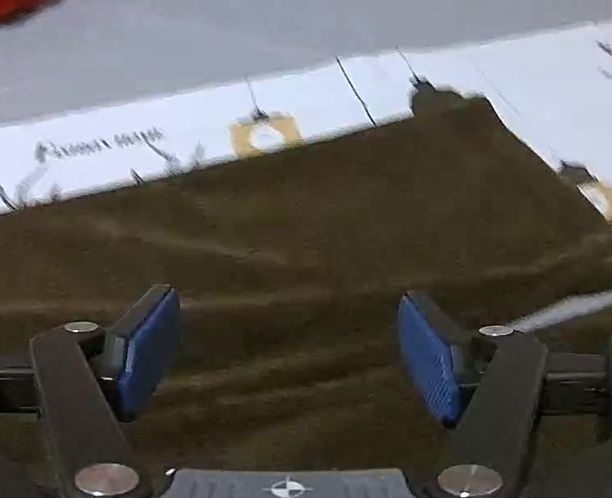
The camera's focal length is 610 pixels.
What's the range from the camera to the spot at 214,248, in m? Return JSON. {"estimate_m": 0.439}
How far is the spot at 214,248 to pixel 586,388, in m? Return JSON. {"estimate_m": 0.370}
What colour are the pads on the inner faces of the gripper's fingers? Blue.
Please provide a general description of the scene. A two-fingered gripper is positioned over a piece of dark brown fabric with visible creases. The fabric lies partly over a white surface bearing dark line drawings, dark markings resembling writing and yellowish shapes. A plain grey surface extends beyond it, with a red object partly visible in the upper left corner.
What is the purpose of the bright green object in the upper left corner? The object in the upper left corner is red rather than green, and its purpose cannot be determined from the photo.
